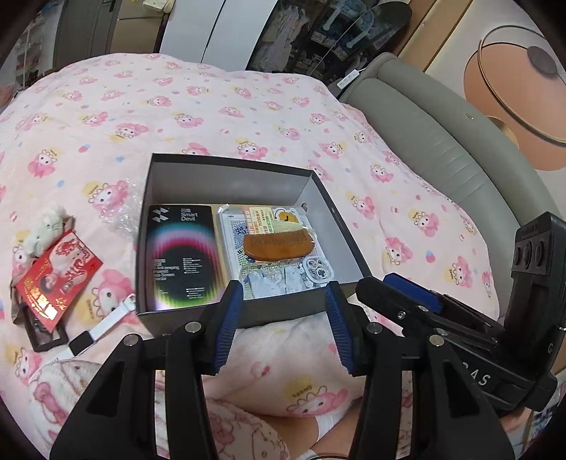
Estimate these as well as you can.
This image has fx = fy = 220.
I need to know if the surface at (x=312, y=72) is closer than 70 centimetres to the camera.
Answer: No
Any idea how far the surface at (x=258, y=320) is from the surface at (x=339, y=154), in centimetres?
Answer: ~59.4 centimetres
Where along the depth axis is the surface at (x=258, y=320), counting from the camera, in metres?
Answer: ~0.257 metres
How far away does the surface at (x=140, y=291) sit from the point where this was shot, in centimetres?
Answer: ~16.8 centimetres
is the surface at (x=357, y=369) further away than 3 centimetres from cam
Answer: Yes
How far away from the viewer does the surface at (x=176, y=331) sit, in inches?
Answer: ~2.8 inches
